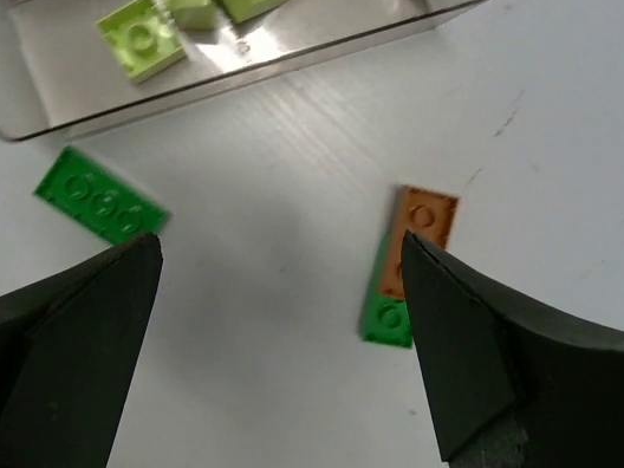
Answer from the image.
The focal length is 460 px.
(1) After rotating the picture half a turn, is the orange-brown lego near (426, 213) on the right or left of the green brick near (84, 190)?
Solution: Left.
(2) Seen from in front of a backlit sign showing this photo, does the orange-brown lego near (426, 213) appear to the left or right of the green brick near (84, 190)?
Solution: Right.
